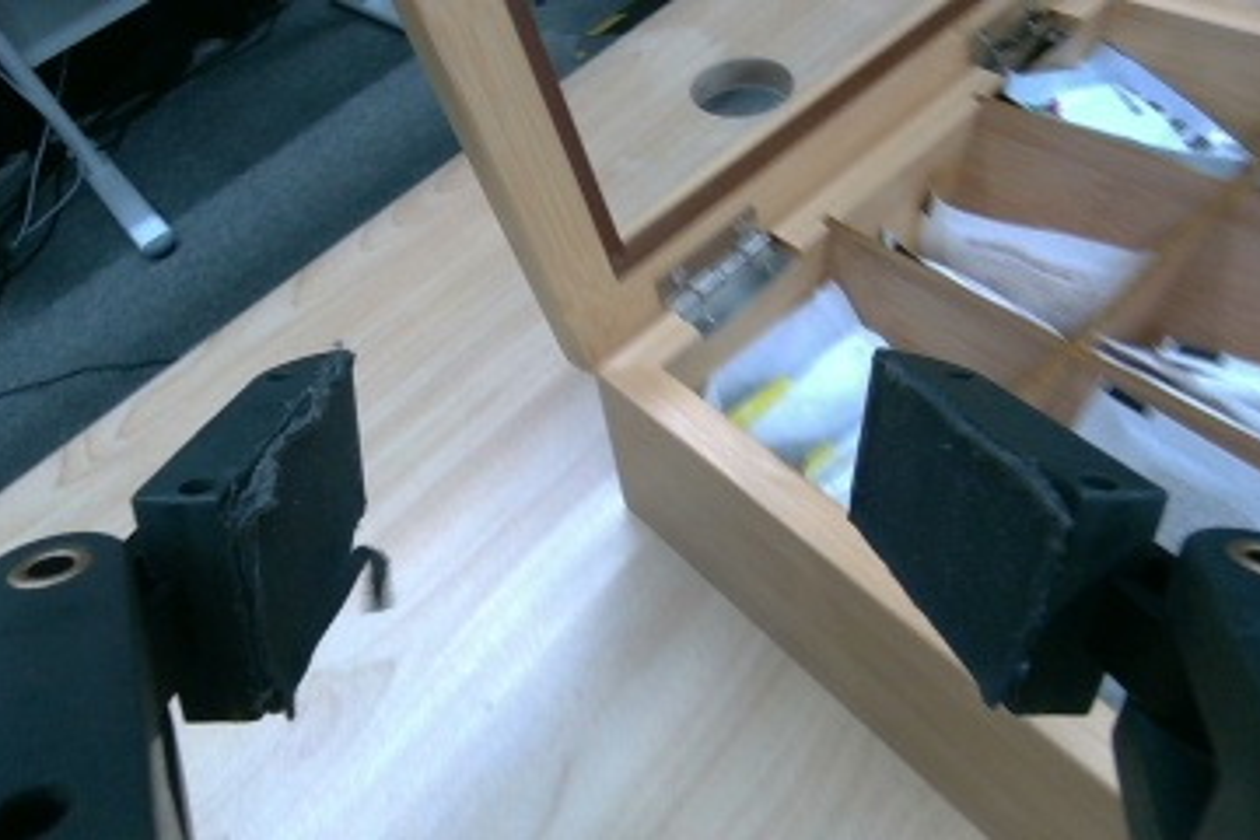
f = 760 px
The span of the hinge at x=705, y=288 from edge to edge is 18 millimetres.
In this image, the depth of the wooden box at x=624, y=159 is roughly 360 millimetres.
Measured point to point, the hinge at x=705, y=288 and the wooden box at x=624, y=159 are 179 millimetres apart.
